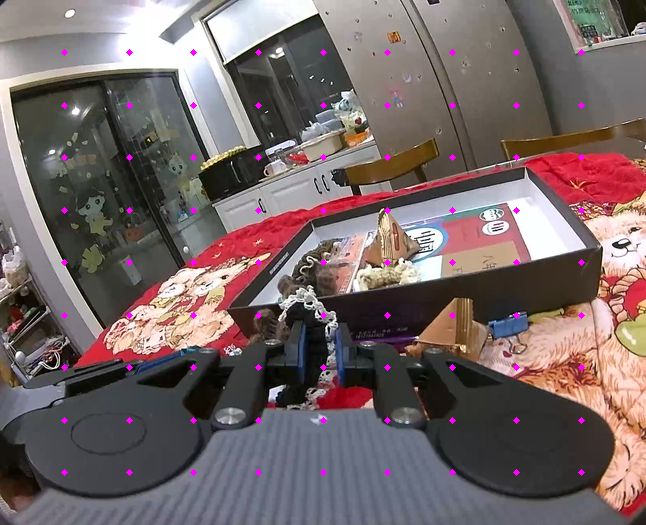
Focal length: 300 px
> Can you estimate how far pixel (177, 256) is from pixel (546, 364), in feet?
That's roughly 7.2 feet.
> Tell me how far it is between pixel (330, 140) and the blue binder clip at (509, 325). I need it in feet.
Best guess: 6.3 feet.
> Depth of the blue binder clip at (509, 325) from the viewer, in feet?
I'd say 0.5 feet.
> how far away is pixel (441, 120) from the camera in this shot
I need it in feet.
4.0 feet.
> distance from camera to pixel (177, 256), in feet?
Around 6.5 feet.
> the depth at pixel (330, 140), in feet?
It's 6.2 feet away.
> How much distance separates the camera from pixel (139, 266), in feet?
Depth: 5.6 feet.
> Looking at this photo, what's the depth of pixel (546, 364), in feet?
About 0.4 feet.
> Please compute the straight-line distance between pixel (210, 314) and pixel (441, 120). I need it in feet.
Somewhere around 4.3 feet.
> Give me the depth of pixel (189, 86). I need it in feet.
Depth: 7.2 feet.
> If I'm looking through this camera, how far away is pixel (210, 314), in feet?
Its depth is about 1.3 feet.
